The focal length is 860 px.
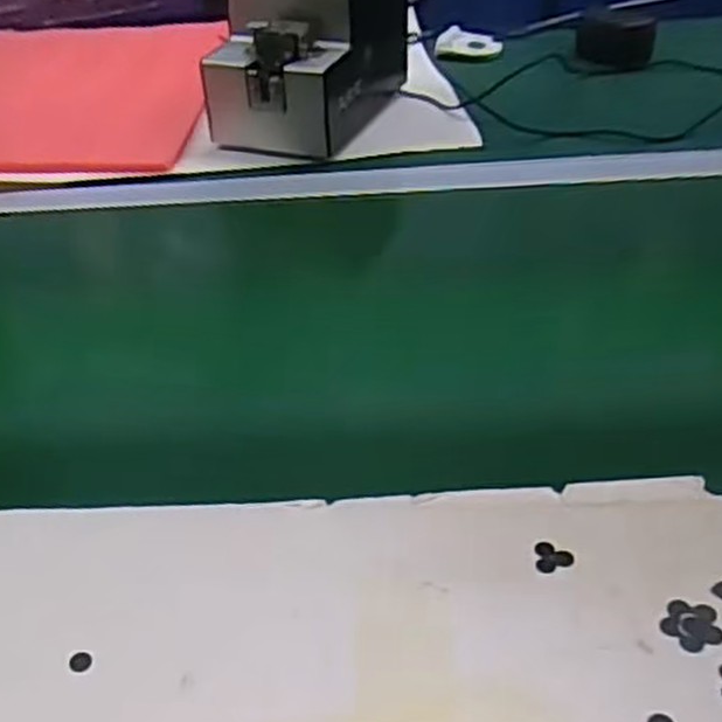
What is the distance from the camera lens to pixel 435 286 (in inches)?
49.86

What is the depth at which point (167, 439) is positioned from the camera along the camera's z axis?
1270mm

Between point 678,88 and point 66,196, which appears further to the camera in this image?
point 678,88

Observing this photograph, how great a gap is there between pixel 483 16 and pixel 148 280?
0.544 metres

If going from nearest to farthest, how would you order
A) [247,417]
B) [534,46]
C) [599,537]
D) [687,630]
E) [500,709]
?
[500,709]
[687,630]
[599,537]
[534,46]
[247,417]

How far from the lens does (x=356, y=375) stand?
50.46 inches

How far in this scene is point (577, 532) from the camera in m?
0.437

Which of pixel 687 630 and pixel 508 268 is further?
pixel 508 268

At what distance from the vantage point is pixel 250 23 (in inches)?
31.42

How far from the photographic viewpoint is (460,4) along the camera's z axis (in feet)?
3.778

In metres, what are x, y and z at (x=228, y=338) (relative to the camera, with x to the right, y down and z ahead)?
(-0.195, -0.031, 1.261)

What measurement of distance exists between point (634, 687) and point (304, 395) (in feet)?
3.103

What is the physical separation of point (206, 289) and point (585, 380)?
0.594 m

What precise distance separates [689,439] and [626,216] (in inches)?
14.16

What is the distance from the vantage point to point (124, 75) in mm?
979

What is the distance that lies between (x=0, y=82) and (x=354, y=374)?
23.45 inches

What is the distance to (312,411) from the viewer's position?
129.4 centimetres

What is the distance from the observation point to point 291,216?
3.982 ft

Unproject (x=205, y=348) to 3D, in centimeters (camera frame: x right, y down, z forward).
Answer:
(-23.0, -1.6, 125.8)

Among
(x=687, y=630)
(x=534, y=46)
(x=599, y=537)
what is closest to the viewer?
(x=687, y=630)

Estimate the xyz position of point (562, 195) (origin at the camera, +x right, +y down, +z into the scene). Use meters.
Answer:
(0.274, -0.221, 1.276)

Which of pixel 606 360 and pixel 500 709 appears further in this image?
pixel 606 360

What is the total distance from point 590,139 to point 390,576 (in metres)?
0.532
